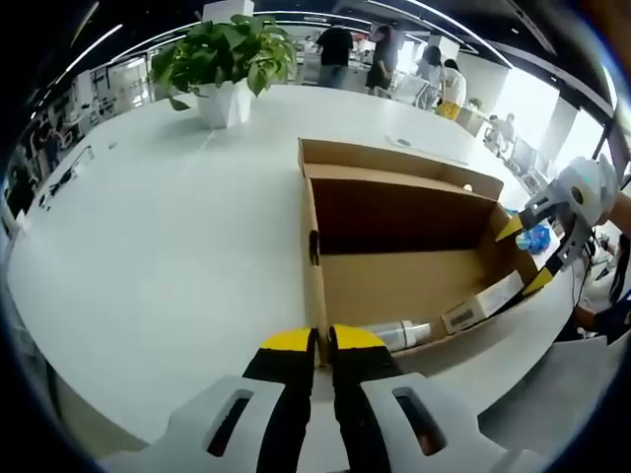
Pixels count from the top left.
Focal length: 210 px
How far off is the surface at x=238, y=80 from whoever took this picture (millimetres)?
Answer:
~335 mm
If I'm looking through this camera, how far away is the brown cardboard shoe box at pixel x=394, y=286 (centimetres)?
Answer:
~22 cm
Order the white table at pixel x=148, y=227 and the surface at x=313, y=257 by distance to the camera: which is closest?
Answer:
the surface at x=313, y=257
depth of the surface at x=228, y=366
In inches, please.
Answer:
~6 in
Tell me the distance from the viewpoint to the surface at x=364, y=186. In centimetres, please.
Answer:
~19 cm
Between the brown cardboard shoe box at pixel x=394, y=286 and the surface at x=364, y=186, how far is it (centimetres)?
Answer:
~12 cm
